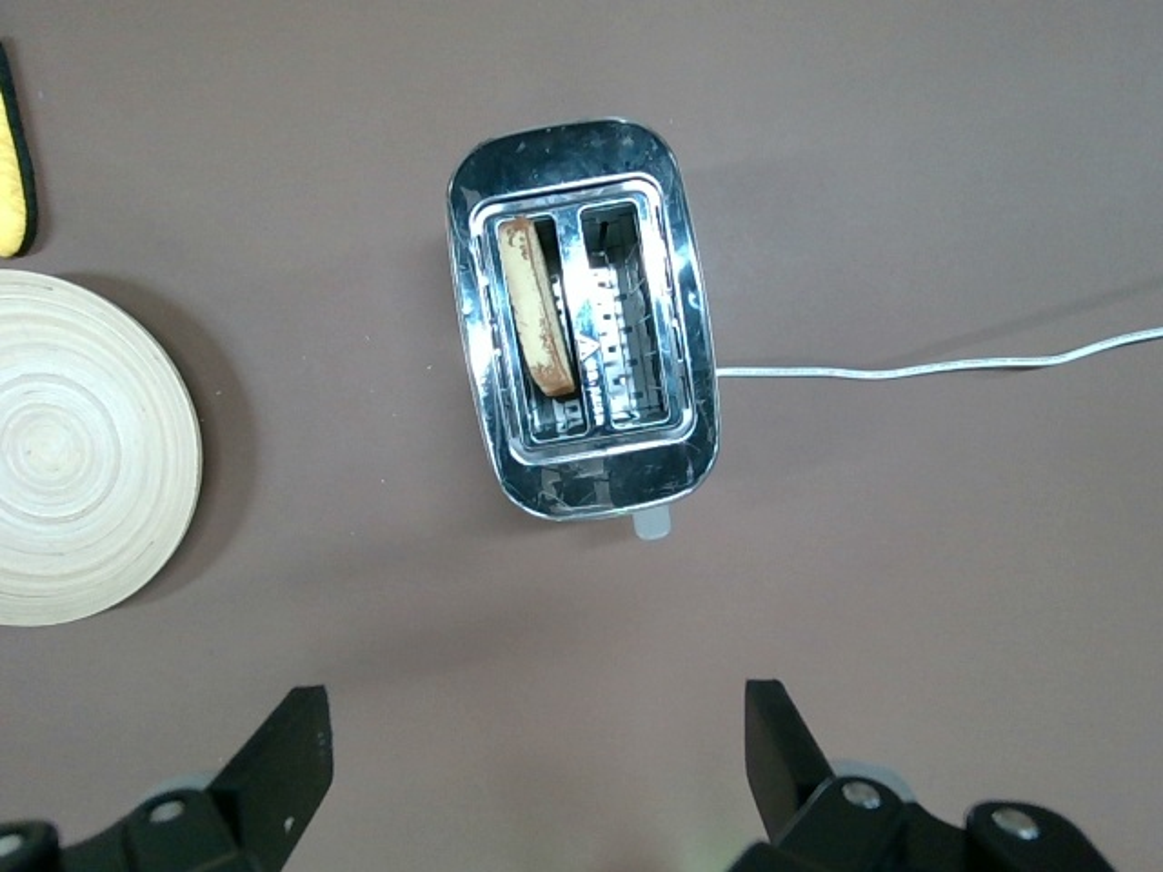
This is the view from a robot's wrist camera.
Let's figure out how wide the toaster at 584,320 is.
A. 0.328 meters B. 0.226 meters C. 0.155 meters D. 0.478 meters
C.

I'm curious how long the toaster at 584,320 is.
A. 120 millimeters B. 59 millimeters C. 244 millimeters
C.

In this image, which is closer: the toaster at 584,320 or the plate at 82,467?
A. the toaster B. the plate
A.

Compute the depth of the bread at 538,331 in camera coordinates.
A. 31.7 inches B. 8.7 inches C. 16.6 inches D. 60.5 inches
C.

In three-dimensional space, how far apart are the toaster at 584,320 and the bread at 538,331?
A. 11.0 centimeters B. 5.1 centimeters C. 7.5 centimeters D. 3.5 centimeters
D.

